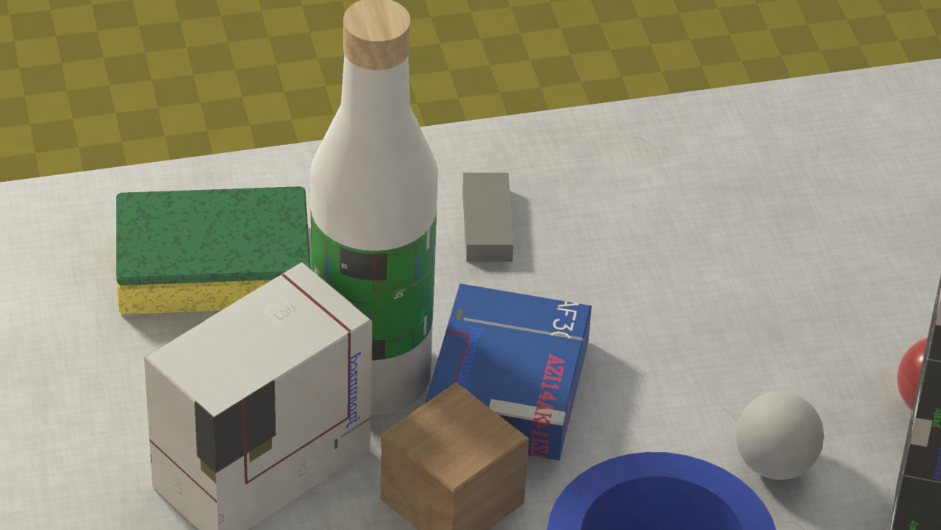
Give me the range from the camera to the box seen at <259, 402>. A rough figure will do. The depth is 1.3 m.
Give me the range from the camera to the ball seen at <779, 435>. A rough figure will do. The depth is 1.4 m.
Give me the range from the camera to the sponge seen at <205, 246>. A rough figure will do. The depth is 1.5 m.
